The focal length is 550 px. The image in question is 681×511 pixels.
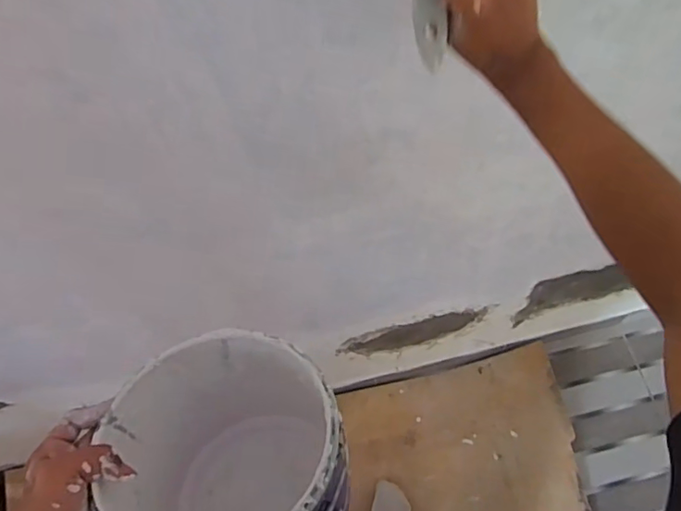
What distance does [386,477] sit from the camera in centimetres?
161.3

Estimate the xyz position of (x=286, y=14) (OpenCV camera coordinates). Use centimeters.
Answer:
(-4.8, -22.6, 54.0)

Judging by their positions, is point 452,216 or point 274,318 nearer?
point 452,216

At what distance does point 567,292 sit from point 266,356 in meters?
1.096

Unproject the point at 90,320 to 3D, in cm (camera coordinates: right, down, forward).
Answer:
(-41.5, 11.3, 98.4)

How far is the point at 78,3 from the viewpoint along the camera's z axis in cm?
52.2

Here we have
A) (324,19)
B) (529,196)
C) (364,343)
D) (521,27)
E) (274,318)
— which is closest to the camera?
(521,27)

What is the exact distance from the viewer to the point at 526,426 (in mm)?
1593

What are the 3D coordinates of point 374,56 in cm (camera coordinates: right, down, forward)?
(3.8, -20.9, 58.8)

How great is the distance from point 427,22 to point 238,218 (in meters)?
0.467

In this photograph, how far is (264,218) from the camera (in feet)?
2.777

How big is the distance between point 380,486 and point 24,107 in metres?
1.353

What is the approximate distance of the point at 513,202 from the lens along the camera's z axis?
2.993 feet

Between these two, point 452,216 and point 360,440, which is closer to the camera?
point 452,216

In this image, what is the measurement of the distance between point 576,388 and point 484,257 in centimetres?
90.8

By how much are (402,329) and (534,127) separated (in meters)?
0.971

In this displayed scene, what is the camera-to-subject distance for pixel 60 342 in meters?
1.045

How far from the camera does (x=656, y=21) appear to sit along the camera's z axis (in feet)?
2.053

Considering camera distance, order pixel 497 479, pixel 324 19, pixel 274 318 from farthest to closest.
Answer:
1. pixel 497 479
2. pixel 274 318
3. pixel 324 19

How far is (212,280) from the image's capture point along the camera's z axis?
0.942 m

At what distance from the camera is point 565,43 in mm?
621

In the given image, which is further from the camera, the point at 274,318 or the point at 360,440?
the point at 360,440

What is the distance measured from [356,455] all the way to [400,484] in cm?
15.6
